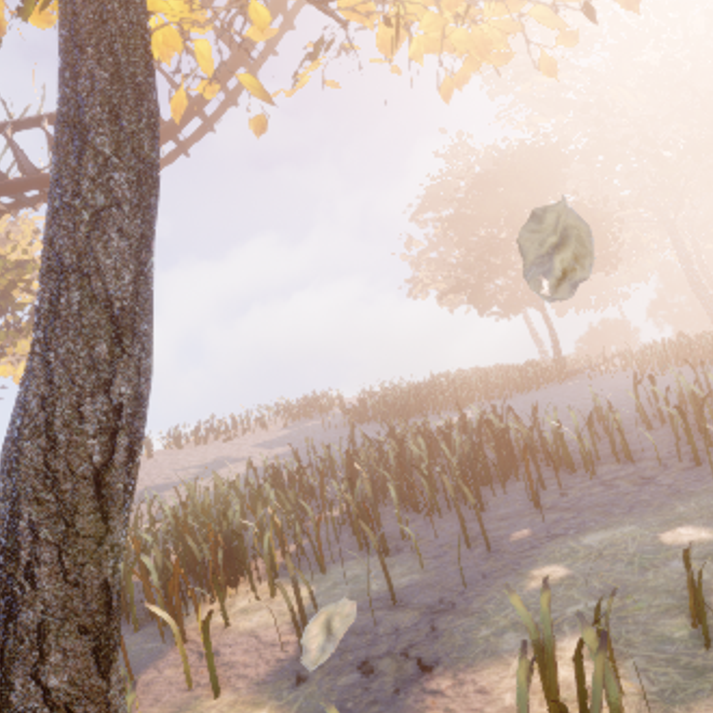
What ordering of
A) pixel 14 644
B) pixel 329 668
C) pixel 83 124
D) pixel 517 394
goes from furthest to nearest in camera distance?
1. pixel 517 394
2. pixel 329 668
3. pixel 83 124
4. pixel 14 644

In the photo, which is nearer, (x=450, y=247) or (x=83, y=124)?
(x=83, y=124)

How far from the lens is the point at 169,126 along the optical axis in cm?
1636

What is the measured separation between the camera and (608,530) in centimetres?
835

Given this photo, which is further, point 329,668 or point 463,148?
point 463,148

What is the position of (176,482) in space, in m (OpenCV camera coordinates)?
(-5.84, 4.03, 24.56)

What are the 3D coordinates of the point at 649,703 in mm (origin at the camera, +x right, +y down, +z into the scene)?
(2010, 2322, 4820)

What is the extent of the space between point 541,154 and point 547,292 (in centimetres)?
3406

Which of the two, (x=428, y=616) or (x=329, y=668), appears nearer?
(x=329, y=668)

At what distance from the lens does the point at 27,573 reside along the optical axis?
2610 millimetres

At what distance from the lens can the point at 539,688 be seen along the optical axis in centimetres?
546

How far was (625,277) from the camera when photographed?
241ft

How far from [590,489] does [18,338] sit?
61.7 ft

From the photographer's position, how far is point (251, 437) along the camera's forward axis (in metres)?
34.7

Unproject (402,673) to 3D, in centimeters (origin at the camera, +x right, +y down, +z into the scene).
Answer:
(45, 271, 641)

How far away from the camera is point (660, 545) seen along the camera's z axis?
7.43m

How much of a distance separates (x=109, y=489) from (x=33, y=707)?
713 mm

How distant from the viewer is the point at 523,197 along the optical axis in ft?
108

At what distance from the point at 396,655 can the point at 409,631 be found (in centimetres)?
47

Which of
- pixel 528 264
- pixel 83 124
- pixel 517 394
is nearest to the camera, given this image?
pixel 528 264

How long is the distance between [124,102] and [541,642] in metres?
4.12

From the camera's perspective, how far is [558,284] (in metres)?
2.05

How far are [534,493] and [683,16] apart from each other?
38014 mm
